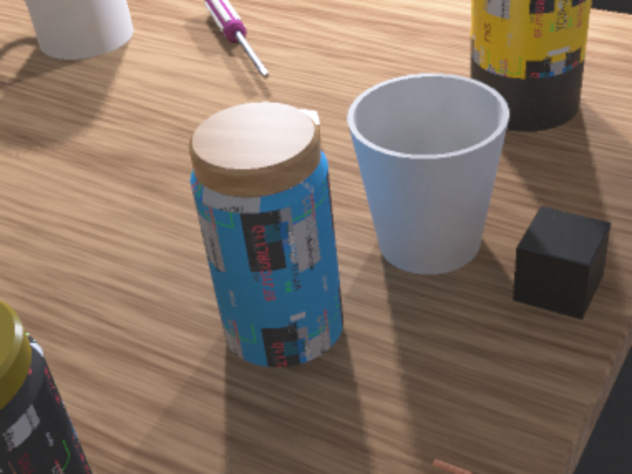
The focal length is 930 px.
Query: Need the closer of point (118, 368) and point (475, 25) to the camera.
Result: point (118, 368)
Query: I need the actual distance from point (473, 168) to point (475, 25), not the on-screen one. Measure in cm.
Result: around 17.3 cm
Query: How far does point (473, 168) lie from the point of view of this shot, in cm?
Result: around 46.8 cm
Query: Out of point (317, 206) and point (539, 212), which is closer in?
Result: point (317, 206)
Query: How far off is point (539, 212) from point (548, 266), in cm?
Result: around 3.6 cm
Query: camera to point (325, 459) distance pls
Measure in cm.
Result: around 42.4 cm
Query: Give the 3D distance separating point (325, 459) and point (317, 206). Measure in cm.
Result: around 11.7 cm
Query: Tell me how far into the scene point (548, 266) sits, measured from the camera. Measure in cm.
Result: around 46.9 cm
